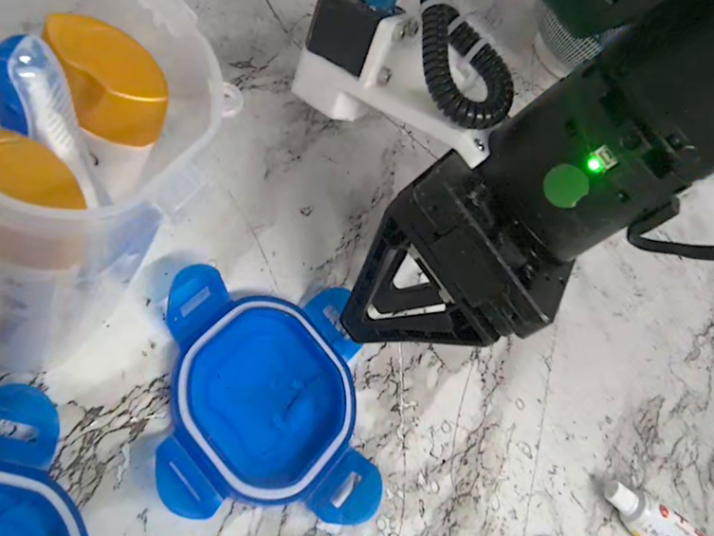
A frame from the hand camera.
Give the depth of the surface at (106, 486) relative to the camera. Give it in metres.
0.238 metres
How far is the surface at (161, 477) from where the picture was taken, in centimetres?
24.7 centimetres
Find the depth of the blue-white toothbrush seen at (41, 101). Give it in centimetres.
15.1 centimetres
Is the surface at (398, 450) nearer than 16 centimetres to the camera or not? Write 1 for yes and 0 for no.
0
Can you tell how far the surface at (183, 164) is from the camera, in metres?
0.155 metres
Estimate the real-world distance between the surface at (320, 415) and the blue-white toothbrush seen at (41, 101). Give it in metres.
0.184 metres
